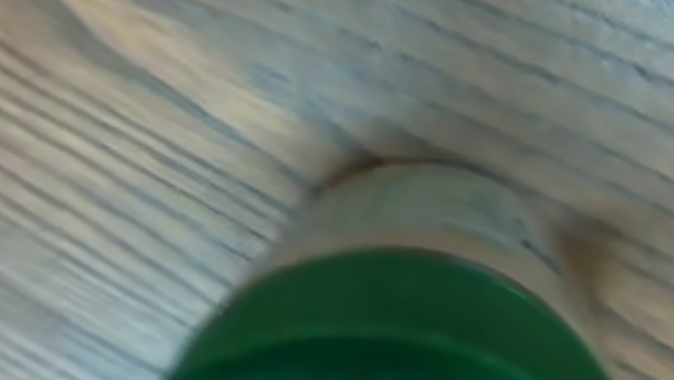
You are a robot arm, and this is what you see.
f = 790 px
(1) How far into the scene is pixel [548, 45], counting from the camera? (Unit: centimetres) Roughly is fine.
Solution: Approximately 15 centimetres.
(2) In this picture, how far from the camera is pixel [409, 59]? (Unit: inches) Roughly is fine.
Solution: I'd estimate 6 inches.
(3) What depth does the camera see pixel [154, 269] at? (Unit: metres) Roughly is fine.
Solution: Somewhere near 0.18 metres.
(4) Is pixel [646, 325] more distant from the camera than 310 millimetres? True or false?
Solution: False
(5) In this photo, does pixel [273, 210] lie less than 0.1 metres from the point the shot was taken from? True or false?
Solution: False
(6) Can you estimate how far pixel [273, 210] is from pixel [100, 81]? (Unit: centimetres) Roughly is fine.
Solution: My estimate is 5 centimetres.
